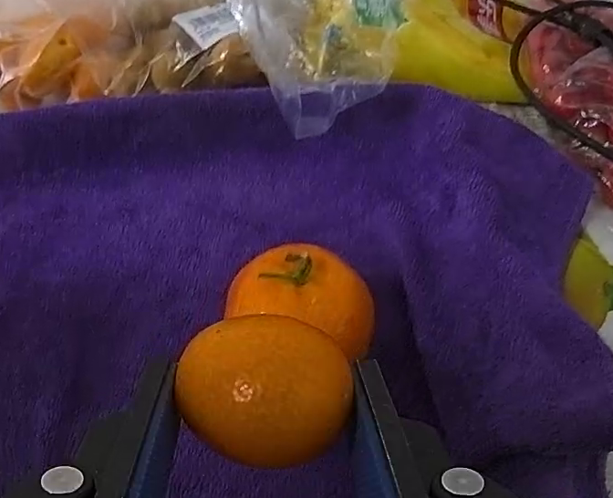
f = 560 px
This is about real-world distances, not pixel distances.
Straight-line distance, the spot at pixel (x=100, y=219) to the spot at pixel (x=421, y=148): 13.4 cm.
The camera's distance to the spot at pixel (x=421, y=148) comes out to 21.2 cm.
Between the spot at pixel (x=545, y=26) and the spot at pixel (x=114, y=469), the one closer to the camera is the spot at pixel (x=114, y=469).
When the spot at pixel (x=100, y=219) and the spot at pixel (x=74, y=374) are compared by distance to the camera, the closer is the spot at pixel (x=74, y=374).
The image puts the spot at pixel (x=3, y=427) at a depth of 15.8 cm.
